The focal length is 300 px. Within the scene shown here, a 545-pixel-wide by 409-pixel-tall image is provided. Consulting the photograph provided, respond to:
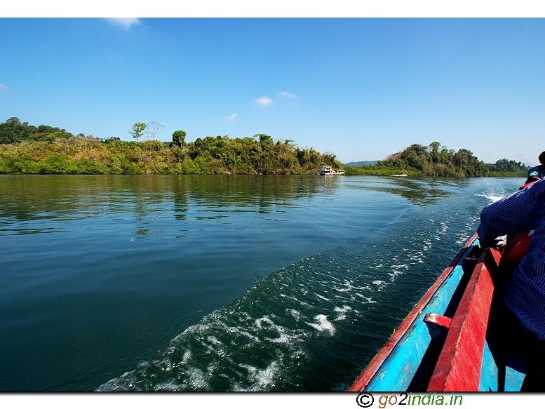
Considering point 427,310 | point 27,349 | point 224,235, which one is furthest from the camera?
point 224,235

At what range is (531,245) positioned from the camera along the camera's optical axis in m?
1.80

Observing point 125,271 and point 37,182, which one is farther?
point 37,182

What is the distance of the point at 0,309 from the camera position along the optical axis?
321 centimetres

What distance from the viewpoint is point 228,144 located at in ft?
194

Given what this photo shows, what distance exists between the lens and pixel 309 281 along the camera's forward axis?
158 inches

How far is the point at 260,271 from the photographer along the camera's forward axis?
4.40 m

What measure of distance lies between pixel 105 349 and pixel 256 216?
22.1 feet

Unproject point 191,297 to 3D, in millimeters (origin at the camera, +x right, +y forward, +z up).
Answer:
(-939, 3496, -1067)

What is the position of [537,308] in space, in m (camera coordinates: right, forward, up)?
(1.46, 1.69, -0.57)

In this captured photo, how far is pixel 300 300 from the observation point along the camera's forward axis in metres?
3.44

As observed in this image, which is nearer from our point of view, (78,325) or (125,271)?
(78,325)

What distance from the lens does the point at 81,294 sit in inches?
140

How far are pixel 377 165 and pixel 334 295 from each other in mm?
79544

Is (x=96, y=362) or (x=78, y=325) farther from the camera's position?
(x=78, y=325)

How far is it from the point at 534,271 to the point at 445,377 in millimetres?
922

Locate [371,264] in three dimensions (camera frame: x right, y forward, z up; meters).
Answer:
(1.58, 4.86, -0.96)

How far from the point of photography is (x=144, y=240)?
6.05 m

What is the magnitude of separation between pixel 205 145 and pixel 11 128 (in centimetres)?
2983

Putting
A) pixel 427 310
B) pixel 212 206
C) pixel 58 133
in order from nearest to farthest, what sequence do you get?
pixel 427 310 < pixel 212 206 < pixel 58 133

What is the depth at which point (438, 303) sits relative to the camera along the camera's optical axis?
2.29m

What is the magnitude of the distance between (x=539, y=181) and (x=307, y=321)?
2145 millimetres

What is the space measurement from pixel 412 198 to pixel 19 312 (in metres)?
16.1
